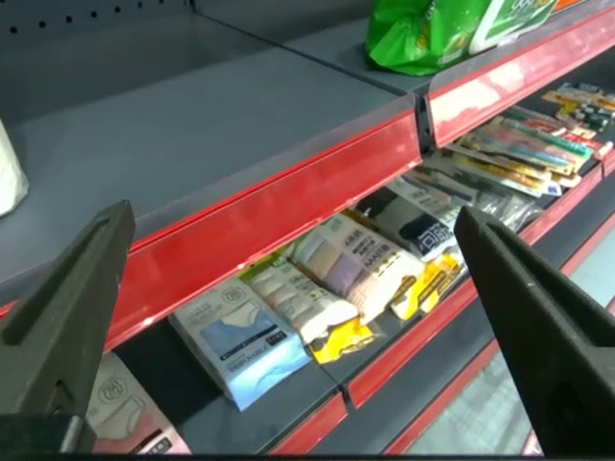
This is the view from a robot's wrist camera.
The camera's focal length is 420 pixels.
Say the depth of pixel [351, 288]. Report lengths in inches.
From the lens, pixel [351, 288] is about 26.0 inches away.
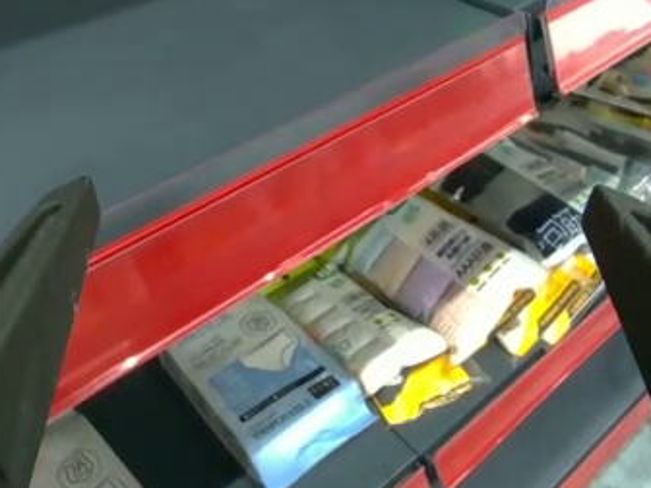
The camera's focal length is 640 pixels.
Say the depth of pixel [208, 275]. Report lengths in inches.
From the lens, pixel [208, 275] is about 8.7 inches away.
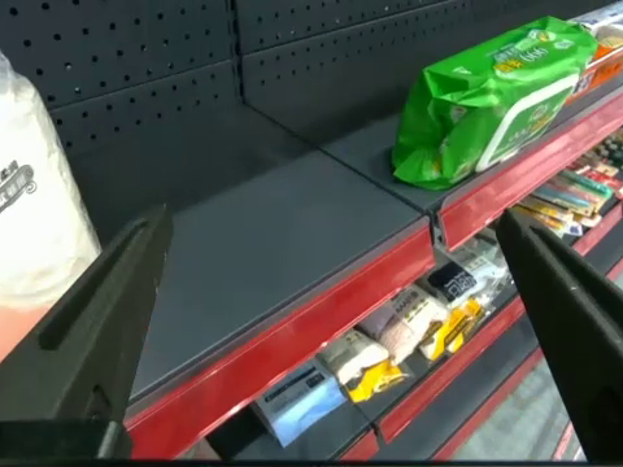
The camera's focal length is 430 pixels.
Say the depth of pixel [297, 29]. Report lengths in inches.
From the lens, pixel [297, 29] is about 22.1 inches away.
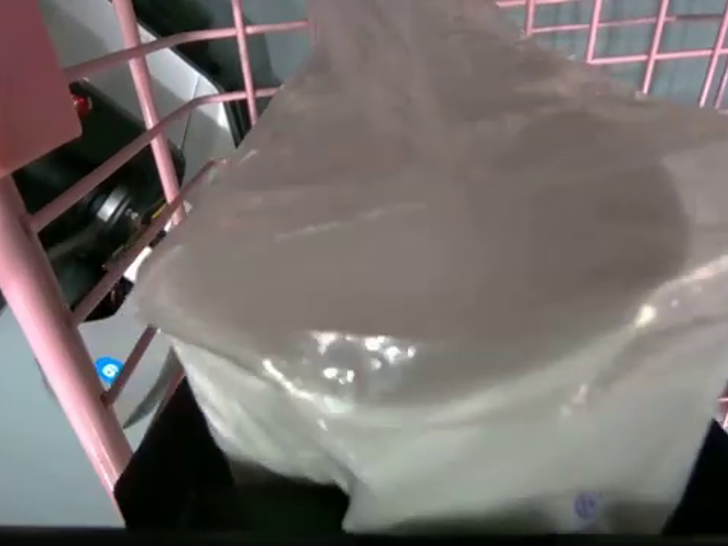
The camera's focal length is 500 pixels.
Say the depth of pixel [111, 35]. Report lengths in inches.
From the lens, pixel [111, 35] is about 20.9 inches away.
